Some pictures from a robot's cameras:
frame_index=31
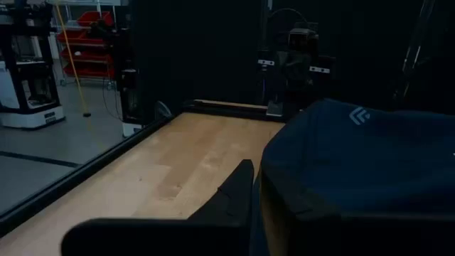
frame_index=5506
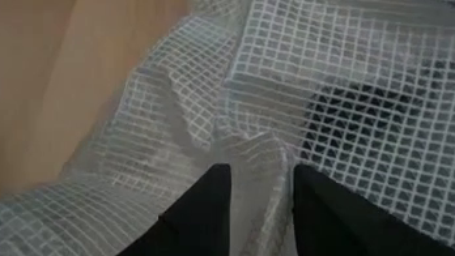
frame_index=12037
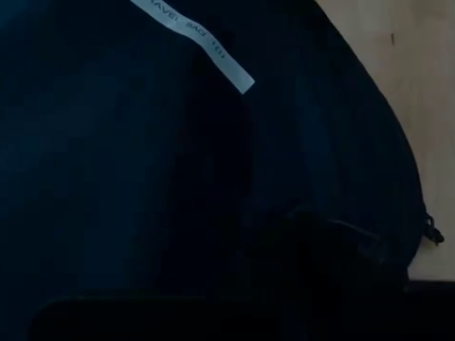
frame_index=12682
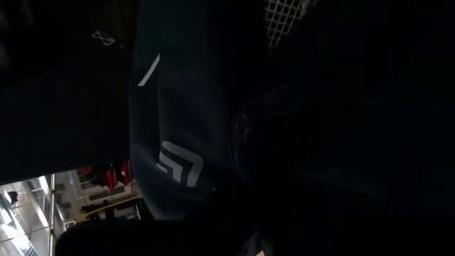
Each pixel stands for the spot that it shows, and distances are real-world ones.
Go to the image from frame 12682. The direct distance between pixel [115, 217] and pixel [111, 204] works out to 0.18 m.
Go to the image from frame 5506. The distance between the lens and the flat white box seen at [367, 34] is 0.16 m.
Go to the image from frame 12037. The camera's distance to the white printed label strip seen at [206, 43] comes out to 0.17 m.
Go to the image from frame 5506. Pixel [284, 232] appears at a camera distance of 0.12 m.
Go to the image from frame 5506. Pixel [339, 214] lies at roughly 0.07 m from the camera.
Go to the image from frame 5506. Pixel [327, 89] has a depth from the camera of 0.15 m.
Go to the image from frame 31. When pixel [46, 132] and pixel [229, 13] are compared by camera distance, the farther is pixel [46, 132].
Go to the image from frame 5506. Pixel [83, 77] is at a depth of 0.18 m.
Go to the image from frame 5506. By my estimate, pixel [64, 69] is 0.18 m from the camera.
